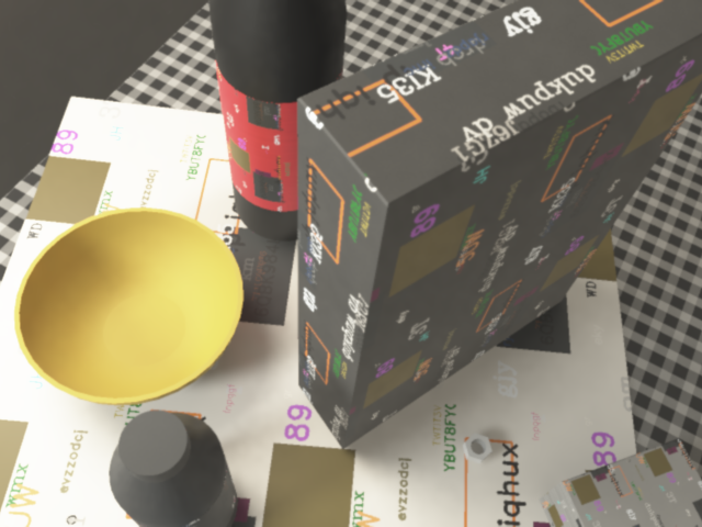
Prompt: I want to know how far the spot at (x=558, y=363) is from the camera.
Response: ~20.3 in

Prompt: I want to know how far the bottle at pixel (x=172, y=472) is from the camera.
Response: ~13.2 in

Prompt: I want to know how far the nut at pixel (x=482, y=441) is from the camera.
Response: ~18.8 in

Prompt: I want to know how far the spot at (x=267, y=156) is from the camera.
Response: ~18.3 in

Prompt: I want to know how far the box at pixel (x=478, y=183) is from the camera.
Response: ~10.4 in

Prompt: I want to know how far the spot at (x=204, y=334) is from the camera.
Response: ~19.7 in

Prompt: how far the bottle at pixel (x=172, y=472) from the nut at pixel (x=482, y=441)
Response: ~8.6 in

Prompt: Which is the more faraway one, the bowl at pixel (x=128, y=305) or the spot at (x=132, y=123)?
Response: the spot at (x=132, y=123)

